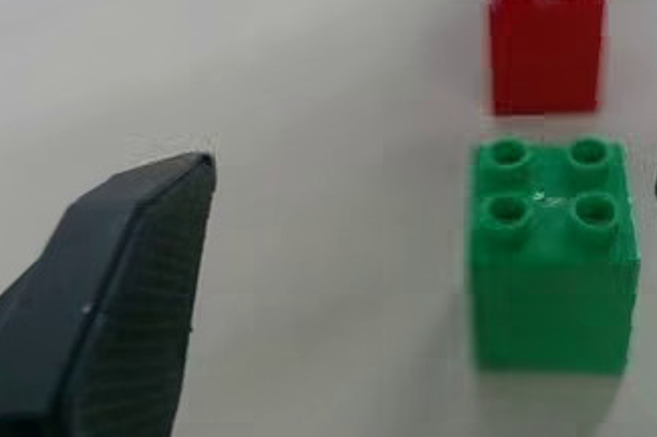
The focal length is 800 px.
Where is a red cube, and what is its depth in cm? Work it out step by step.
Pixel: (547, 29)
Edges: (488, 28), (605, 28)
Apparent size = 605 - 488 = 117 px
True size ≈ 3.3 cm
Depth = focal length · true size / apparent size = 800 · 3.3 / 117 = 22.6 cm
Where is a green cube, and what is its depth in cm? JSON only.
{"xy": [555, 254], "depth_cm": 15.2}
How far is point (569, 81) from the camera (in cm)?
23.6
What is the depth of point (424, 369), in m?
0.176
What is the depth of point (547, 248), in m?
0.154
